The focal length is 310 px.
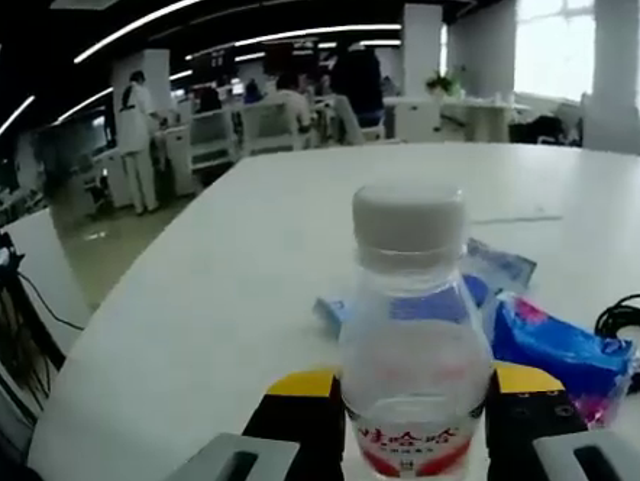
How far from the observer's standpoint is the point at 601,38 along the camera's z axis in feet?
4.82

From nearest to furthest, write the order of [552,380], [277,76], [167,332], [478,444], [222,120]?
[552,380]
[478,444]
[167,332]
[222,120]
[277,76]

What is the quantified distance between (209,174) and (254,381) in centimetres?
302.8

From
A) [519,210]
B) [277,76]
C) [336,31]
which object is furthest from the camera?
[336,31]

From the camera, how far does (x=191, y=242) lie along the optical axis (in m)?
0.49

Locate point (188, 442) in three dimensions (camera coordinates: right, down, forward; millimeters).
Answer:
(-116, 153, 189)

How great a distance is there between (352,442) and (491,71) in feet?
17.72

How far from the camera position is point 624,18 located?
3.561ft

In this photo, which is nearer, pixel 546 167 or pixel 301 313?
pixel 301 313

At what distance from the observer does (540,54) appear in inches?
100.64

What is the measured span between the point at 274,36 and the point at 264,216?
5.73m

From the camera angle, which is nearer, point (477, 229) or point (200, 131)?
point (477, 229)

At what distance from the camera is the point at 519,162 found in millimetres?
678

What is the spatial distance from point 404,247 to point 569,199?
0.60 m

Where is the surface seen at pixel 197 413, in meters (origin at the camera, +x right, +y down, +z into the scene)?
(-0.112, 0.139, 0.213)

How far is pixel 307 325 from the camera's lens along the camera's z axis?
29.2cm

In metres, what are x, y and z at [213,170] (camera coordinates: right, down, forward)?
(-1.092, -0.672, 2.889)

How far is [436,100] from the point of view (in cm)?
280.5

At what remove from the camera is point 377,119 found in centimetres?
248.7

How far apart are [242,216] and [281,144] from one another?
205.7cm

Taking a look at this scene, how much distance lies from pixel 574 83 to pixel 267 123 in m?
3.18

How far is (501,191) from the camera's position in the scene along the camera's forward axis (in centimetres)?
51.1

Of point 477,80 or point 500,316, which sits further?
point 477,80
